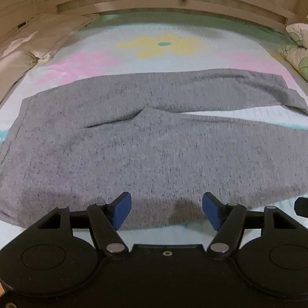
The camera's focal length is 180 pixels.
1. From the cream pillow at 36,40, how far is the wooden headboard at 167,5?
0.820 meters
2. does the cream pillow at 36,40 sit closer to the lens than the surface at 110,154 does
(yes/no)
no
3. Q: distance between the pale blue sheet at 162,61 and the surface at 85,62?
0.260 meters
